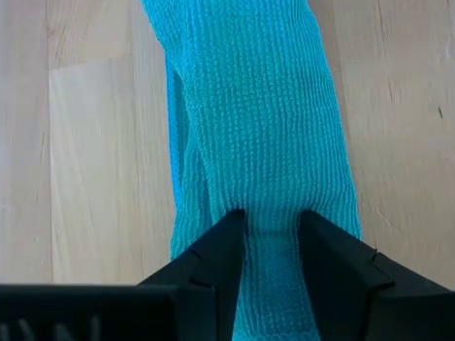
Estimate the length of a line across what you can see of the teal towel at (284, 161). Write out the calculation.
True span ≈ 6.8 cm
Edge pixels: (173, 175), (345, 154)
Span in pixels = √((345 − 173)² + (175 − 154)²) = 173 px
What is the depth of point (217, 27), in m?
0.109
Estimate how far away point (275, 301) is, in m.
0.102
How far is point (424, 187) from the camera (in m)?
0.117
